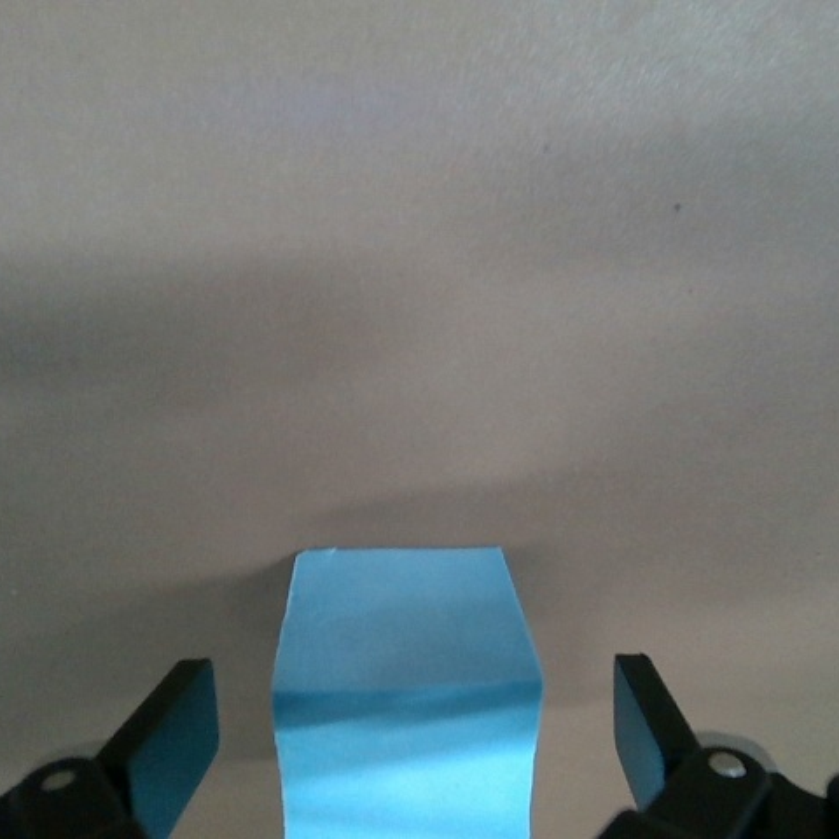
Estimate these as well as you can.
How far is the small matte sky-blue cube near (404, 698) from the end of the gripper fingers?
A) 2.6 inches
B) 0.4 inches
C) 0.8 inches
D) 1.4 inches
C
